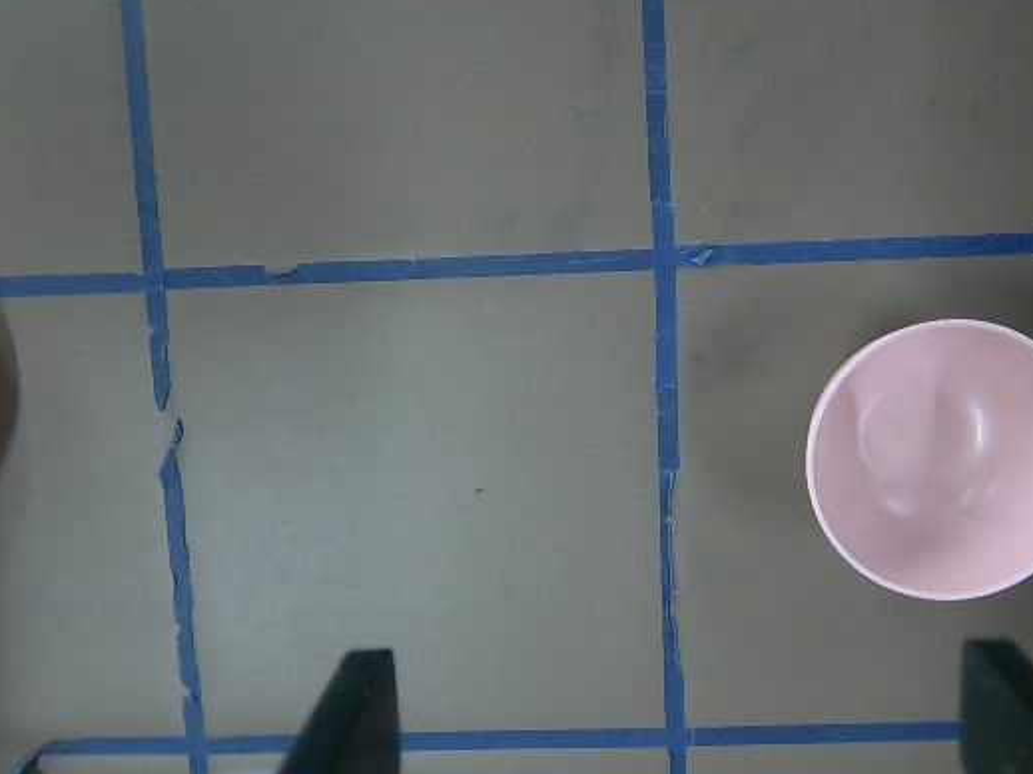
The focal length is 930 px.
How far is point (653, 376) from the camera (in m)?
0.439
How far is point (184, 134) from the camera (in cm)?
43.2
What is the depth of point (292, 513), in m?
0.452
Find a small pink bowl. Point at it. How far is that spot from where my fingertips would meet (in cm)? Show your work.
Where the fingertips would meet: pixel (673, 666), depth ~ 16.0 cm
Small pink bowl: pixel (952, 437), depth ~ 43.5 cm
Forward = object depth - fingertip depth = 43.5 - 16.0 = 27.5 cm
Right of the fingertips ~ 15.2 cm
Down from the fingertips ~ -0.8 cm
Distance = sqrt(forward**2 + right**2 + down**2) = sqrt(27.5**2 + 15.2**2 + (-0.8)**2) = 31.4 cm
